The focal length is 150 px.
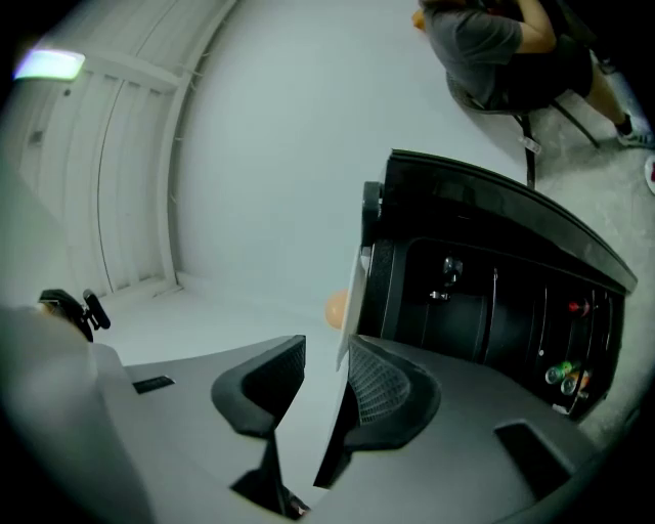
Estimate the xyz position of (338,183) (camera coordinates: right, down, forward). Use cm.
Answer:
(4.5, -35.9, 67.2)

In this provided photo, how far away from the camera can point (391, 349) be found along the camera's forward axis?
8.2 cm

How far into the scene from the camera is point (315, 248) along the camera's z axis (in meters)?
0.777

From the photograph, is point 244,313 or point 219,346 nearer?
point 219,346

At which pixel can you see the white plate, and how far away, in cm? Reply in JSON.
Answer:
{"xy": [351, 296], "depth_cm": 12.8}

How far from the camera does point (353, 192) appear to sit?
66.8 centimetres

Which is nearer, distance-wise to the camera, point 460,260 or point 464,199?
point 464,199

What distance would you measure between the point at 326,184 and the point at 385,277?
0.667 m

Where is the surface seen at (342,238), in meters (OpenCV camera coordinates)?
(0.067, -0.106, 0.735)

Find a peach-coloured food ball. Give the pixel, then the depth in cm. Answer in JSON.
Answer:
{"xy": [336, 310], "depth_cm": 16.8}

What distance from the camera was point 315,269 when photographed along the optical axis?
80.5cm

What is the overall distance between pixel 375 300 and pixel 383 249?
0.049m

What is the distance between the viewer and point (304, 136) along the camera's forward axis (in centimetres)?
64.3

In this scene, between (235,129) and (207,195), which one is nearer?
(235,129)

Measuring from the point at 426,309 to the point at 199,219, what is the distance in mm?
1426

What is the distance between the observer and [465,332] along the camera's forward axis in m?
0.337

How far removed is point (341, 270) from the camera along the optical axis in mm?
774

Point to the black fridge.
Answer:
[491, 308]

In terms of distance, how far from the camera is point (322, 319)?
869mm
